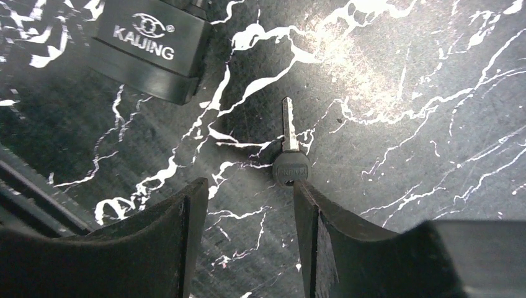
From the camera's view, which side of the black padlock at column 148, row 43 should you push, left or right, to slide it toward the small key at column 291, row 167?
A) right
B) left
B
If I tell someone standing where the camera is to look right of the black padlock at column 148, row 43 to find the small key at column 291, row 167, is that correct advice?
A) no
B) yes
B
